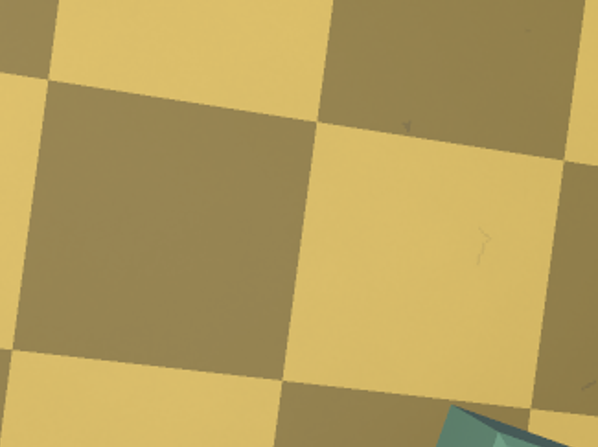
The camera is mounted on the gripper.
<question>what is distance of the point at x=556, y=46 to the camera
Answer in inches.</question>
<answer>7.3 inches</answer>
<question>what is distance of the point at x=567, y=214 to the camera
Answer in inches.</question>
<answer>7.2 inches</answer>
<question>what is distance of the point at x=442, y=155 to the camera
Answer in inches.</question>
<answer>7.2 inches</answer>
